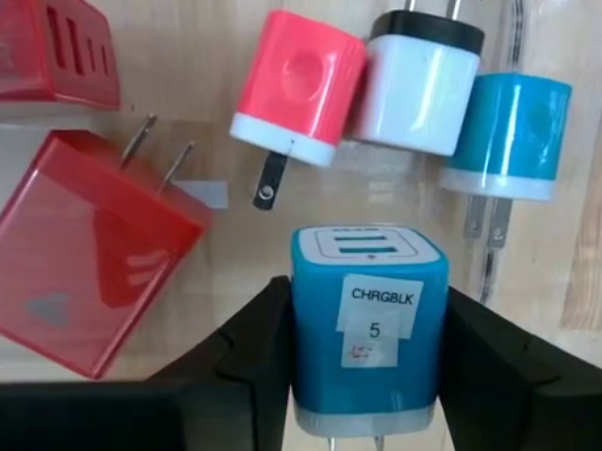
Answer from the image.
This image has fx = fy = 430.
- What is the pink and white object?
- A USB wall charger
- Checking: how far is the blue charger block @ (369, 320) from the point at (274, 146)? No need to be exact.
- 5 centimeters
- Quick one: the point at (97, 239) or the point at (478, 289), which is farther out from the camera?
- the point at (478, 289)
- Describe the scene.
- A black gripper holds a labeled blue and white charger block above a light wooden surface. Smaller pink, white and blue plug-in chargers lie near the top, and shiny red blocks, at least one with plug prongs, sit on the left.
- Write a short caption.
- A robot-style gripper holds a blue charger block over a wooden surface scattered with colorful chargers.
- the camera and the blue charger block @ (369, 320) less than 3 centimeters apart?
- no
